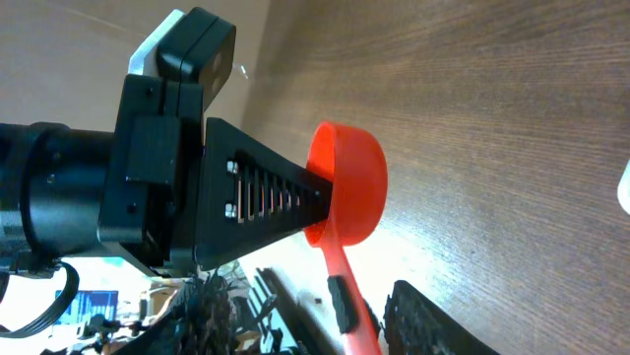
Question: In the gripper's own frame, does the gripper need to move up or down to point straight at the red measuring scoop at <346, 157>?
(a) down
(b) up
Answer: b

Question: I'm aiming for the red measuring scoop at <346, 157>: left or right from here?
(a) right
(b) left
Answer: a

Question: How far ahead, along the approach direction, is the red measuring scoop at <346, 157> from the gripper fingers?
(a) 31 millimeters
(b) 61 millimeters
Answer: b

